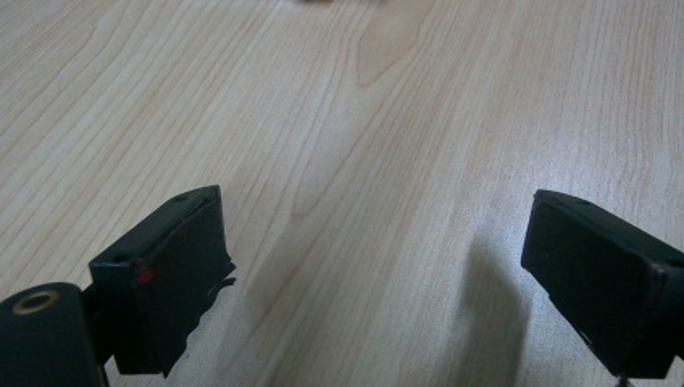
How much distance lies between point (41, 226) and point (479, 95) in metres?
0.165

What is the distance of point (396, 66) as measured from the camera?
140mm

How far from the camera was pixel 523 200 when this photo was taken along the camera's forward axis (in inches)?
4.52

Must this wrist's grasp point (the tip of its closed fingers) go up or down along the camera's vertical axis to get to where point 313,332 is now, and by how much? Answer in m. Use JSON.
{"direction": "down", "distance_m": 0.033}

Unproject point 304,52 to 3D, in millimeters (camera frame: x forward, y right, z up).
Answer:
(146, -16, 59)

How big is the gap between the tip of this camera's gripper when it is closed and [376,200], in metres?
0.007

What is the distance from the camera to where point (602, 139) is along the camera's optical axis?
12.2 centimetres

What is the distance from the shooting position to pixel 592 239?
0.070 m

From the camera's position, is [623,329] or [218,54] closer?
[623,329]

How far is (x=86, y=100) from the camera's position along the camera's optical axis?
0.143 metres

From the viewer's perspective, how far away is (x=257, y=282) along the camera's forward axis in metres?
0.109

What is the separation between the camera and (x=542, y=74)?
0.135 metres

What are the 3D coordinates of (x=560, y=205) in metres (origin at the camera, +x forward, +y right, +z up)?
(0.079, 0.049, -0.003)

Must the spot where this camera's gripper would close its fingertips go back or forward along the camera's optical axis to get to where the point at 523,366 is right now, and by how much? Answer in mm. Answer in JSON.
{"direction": "back", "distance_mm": 18}

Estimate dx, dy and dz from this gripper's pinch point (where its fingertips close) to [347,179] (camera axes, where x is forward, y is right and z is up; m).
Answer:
(0.008, -0.008, 0.012)

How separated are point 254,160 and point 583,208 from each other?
10.0 cm

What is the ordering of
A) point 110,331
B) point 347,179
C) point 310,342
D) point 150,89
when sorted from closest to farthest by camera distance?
point 110,331 → point 310,342 → point 347,179 → point 150,89

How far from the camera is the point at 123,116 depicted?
0.455 ft

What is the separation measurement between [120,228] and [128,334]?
0.068m

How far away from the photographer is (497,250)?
0.357 feet

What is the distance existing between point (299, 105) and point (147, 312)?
0.093m

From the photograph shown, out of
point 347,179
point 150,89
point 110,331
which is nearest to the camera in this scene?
point 110,331

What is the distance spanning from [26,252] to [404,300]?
12.7cm

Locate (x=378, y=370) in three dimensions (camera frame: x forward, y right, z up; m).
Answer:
(0.097, 0.010, -0.049)

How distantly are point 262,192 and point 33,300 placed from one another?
0.069m

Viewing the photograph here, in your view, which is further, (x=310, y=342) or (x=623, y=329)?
(x=310, y=342)

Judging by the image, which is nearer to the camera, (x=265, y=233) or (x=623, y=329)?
(x=623, y=329)
